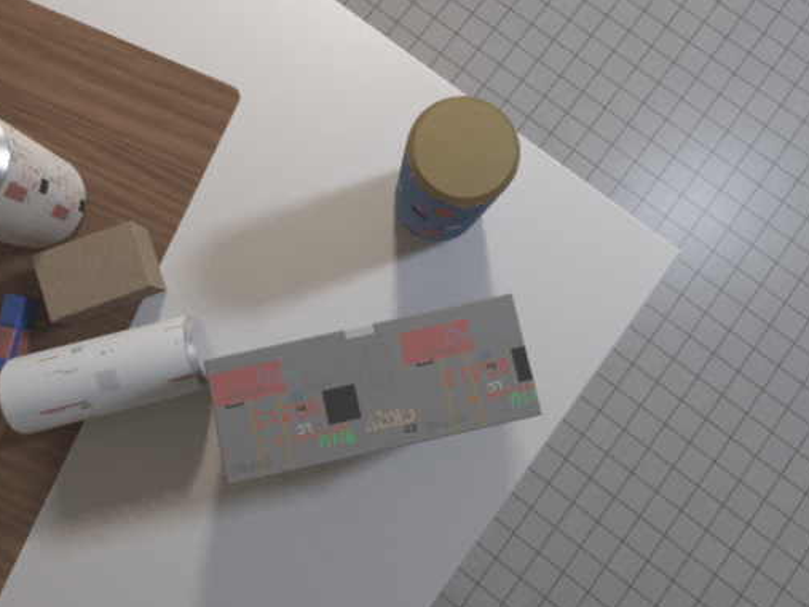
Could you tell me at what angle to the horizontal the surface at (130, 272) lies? Approx. 0°.
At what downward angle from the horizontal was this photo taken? Approx. 84°.
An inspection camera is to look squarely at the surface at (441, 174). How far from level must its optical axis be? Approx. 90°.
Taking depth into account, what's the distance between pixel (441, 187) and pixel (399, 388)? Approx. 11.6 centimetres.
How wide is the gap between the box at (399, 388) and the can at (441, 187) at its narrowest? Approx. 5.3 centimetres.
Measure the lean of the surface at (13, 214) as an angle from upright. Approx. 0°.
